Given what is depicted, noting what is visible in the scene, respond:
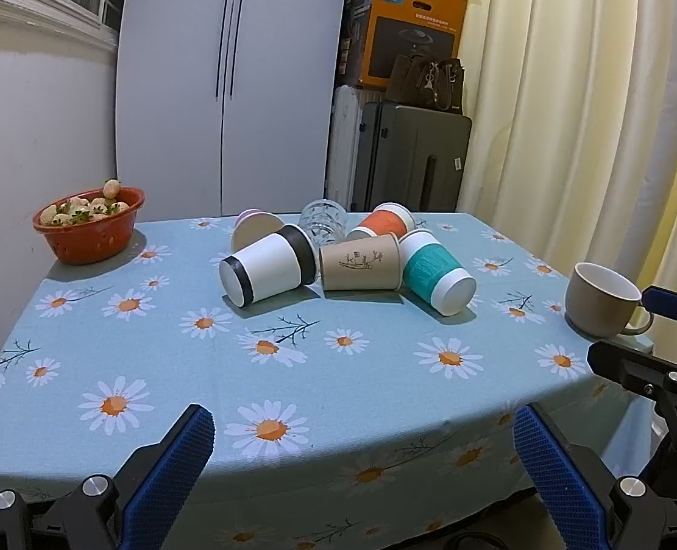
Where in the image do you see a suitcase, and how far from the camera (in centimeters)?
(411,158), 134.7 centimeters

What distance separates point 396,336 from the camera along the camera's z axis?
1.227ft

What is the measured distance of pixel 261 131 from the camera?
1.62 m

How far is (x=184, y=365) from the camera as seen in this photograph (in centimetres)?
30.7

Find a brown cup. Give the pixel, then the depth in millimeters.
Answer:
[360,262], 417 millimeters

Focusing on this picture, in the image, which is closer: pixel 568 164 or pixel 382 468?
pixel 382 468

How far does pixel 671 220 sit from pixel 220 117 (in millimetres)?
1706

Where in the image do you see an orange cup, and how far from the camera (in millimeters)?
[386, 220], 514 millimeters

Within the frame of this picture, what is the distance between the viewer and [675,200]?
64.6cm

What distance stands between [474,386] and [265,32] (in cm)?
167.0

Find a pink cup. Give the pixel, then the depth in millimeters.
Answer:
(255, 223), 455 millimeters

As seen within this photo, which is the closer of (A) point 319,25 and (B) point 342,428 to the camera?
(B) point 342,428

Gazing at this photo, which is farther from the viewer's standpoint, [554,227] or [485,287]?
[554,227]

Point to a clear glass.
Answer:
[323, 217]

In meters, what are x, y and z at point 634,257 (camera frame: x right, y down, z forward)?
(0.760, -0.062, 0.754)

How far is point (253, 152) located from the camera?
1.66 metres

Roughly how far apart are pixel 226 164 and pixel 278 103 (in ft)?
1.19

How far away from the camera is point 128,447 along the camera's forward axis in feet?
0.72

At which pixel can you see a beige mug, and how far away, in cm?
(602, 299), 36.2 cm

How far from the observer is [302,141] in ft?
5.57

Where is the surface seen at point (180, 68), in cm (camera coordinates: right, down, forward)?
(-70.1, -90.7, 136.5)

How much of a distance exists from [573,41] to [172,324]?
4.272 ft

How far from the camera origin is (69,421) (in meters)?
0.23
